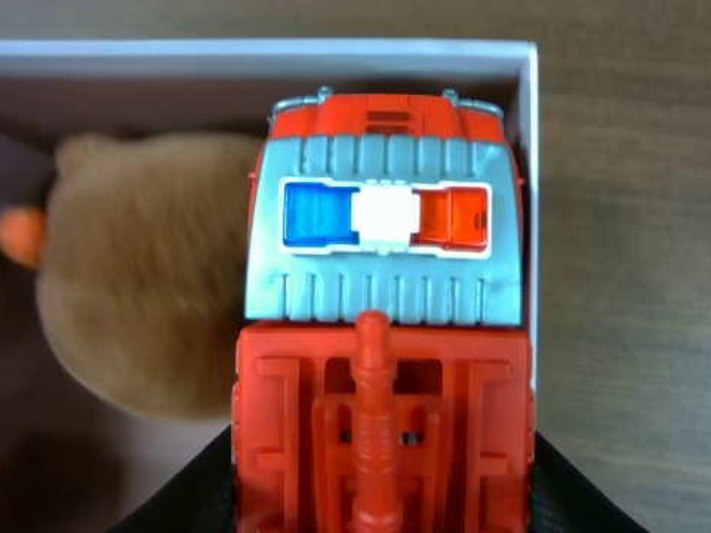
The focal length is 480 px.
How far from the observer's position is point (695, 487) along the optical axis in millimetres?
177

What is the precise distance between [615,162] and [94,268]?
0.638ft

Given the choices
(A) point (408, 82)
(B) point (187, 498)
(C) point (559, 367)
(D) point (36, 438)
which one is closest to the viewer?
(B) point (187, 498)

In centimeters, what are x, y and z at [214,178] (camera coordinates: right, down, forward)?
(-3.9, -2.5, 13.6)

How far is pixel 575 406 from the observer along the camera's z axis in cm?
18.6

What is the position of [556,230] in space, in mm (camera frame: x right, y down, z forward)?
(83, -15, 194)

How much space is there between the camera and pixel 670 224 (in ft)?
0.617

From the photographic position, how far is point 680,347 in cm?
18.3

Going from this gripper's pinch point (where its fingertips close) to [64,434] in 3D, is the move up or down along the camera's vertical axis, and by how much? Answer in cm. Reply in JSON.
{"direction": "down", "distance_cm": 3.8}

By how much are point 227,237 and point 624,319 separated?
155 millimetres

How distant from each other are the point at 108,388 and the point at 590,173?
0.191m

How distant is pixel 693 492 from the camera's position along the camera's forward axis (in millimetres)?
177

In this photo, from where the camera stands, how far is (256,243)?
7.9 centimetres

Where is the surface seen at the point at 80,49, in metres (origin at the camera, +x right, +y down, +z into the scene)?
(-0.071, -0.056, 0.127)

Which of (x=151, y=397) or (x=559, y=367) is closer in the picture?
(x=151, y=397)

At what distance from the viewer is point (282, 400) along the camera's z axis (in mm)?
72

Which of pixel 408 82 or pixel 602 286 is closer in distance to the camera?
pixel 408 82

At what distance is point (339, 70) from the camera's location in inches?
4.82

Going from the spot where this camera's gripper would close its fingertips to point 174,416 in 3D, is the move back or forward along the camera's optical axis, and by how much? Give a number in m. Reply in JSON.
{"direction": "forward", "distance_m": 0.045}

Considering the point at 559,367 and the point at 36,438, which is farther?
the point at 36,438

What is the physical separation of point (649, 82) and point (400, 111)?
16.9 centimetres

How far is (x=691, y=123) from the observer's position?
0.191m

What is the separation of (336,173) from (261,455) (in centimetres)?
4.5

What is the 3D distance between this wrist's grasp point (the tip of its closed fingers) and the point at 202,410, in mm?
66

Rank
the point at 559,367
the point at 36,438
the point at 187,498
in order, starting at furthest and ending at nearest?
1. the point at 36,438
2. the point at 559,367
3. the point at 187,498

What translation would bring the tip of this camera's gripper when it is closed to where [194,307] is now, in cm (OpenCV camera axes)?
(-4.9, -2.3, 4.0)

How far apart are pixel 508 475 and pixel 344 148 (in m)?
0.057
